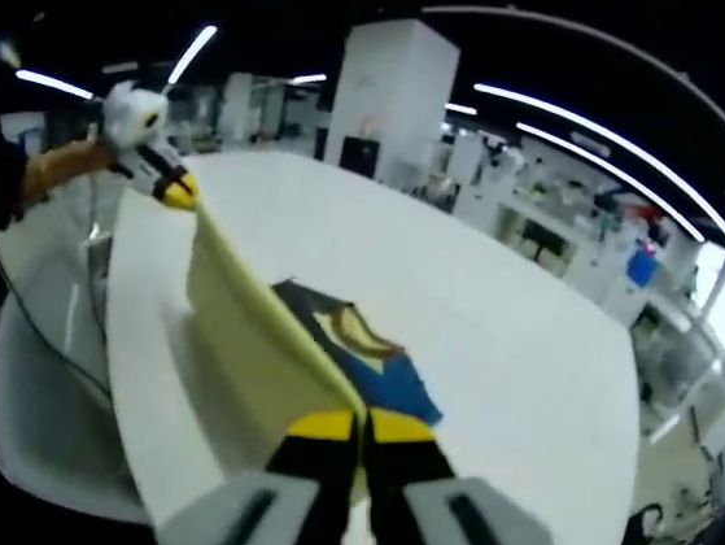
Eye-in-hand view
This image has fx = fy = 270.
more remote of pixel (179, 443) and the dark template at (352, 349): dark template at (352, 349)
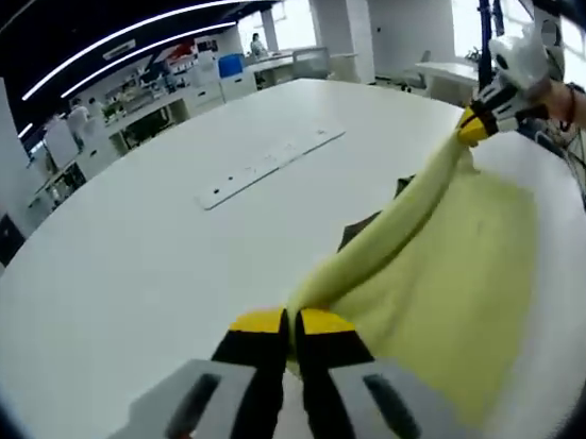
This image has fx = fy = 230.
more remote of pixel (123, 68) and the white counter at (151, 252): pixel (123, 68)
